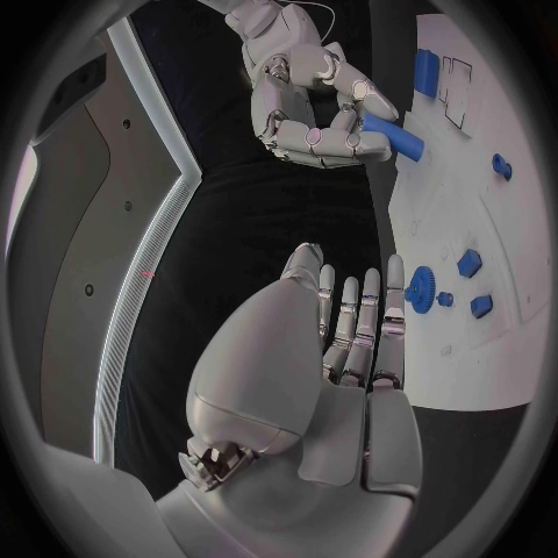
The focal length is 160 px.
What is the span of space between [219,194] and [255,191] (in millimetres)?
376

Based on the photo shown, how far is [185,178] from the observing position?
134.3cm

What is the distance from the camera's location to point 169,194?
1217mm

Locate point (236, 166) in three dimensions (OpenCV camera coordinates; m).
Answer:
(-0.418, -0.870, 1.348)

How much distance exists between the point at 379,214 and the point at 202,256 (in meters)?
1.026

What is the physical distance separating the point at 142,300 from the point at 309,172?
1.592 metres

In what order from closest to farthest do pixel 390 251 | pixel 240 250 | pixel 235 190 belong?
pixel 390 251 < pixel 240 250 < pixel 235 190

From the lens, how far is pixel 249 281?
0.826 metres

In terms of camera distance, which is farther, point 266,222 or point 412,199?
point 266,222

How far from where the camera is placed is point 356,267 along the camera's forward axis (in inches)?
26.40

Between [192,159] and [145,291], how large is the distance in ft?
3.728

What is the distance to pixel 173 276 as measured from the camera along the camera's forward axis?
1039mm

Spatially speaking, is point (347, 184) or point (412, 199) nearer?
point (412, 199)

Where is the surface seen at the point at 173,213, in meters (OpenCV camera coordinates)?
(-1.011, -0.508, 1.264)

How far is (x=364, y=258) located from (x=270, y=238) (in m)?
0.509

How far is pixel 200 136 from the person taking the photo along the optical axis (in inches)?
46.10

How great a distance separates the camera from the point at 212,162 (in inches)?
55.26

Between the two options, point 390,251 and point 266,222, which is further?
point 266,222

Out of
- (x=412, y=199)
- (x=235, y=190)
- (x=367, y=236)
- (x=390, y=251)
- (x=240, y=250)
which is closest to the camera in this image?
(x=412, y=199)

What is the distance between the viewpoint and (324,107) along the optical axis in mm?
812

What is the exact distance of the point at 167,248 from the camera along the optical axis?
120.8 cm

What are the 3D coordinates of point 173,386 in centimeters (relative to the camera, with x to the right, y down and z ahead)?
(-61.8, 49.7, 72.3)

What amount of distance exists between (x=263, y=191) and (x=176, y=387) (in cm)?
116.8
